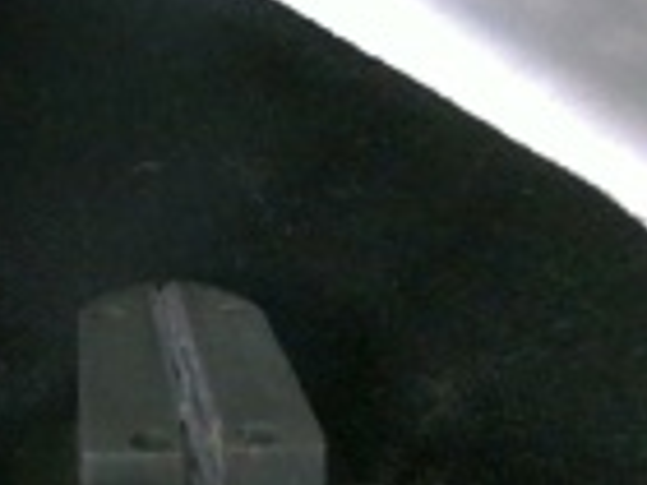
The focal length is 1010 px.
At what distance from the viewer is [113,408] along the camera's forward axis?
0.223 feet

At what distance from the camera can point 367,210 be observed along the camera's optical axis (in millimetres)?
101

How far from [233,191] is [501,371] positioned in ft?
0.098

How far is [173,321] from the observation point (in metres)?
0.084

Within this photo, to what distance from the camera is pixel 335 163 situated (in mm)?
104

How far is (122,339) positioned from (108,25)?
0.147ft

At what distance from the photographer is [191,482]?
0.063m

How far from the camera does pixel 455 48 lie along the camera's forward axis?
13.4cm

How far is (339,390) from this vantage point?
0.298 feet

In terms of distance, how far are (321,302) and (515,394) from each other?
0.018 meters

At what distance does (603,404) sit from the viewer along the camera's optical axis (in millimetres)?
93

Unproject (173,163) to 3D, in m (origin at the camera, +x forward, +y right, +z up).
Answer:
(0.101, -0.015, 0.008)

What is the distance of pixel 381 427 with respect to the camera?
89 mm

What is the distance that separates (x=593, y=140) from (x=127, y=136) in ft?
0.186

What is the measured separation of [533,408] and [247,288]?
0.027 meters

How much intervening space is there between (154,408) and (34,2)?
2.39 inches

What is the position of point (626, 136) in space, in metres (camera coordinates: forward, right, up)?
(0.129, 0.034, 0.012)

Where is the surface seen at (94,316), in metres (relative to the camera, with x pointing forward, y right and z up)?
(0.084, -0.019, -0.006)
